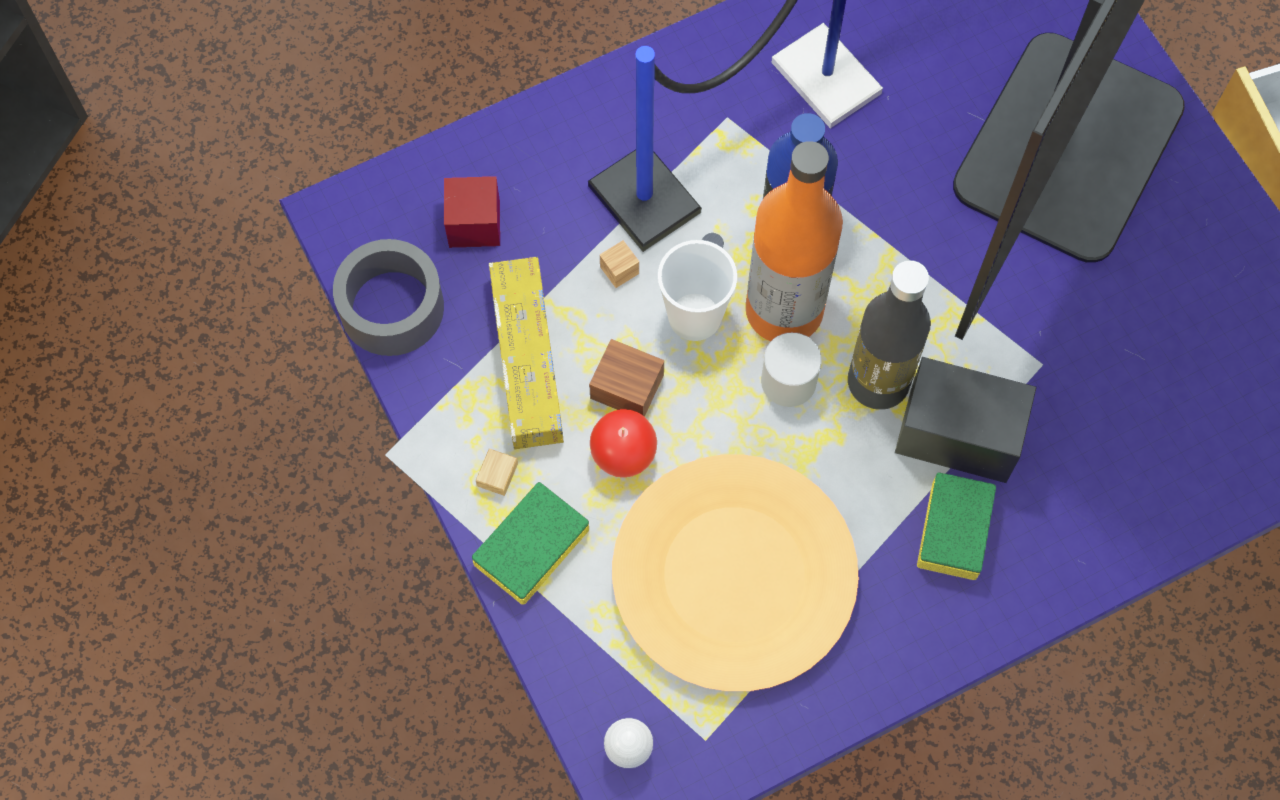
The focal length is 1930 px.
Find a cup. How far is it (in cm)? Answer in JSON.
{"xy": [696, 287], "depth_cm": 185.6}
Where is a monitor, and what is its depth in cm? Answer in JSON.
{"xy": [1092, 157], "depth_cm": 191.3}
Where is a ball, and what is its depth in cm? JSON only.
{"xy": [628, 743], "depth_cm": 166.8}
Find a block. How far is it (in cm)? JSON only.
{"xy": [496, 472], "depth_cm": 178.5}
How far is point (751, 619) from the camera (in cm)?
174.8
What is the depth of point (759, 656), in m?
1.729
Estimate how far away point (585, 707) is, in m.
1.723
